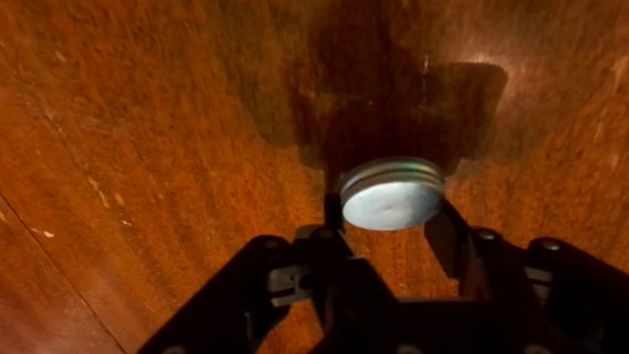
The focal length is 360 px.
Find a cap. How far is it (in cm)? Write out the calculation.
Pixel: (393, 204)
Endpoints: (340, 198), (443, 189)
Size in the image = sqrt((443 - 340)**2 + (198 - 189)**2) = 103 px
Actual size ~ 4.0 cm
Depth = focal length * actual size / size in the image = 360 * 4.0 / 103 = 14.0 cm
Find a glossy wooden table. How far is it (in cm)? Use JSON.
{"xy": [148, 148], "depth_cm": 16.7}
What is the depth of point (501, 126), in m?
0.15
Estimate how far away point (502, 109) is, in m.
0.14
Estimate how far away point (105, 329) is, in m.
0.26
